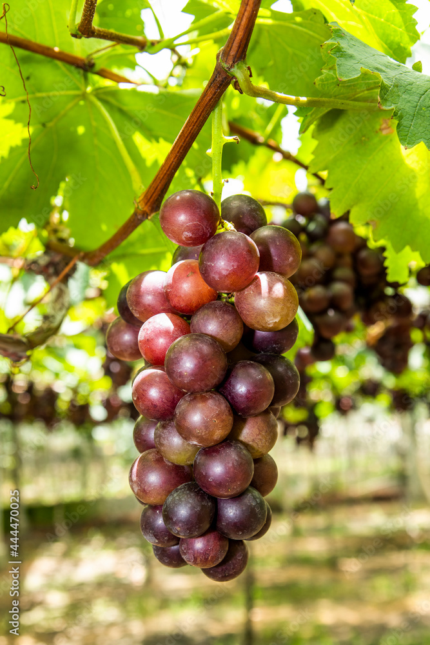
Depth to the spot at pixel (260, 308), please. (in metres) Estimated at 0.289 metres.
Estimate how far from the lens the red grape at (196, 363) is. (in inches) Depth: 10.9 inches.
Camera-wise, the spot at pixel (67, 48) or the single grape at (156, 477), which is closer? The single grape at (156, 477), it seems.
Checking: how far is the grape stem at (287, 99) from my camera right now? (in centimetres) 31.2 centimetres or so.
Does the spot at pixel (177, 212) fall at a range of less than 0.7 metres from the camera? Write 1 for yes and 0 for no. 1
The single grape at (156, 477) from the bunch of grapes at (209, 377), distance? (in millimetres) About 51 millimetres apart.
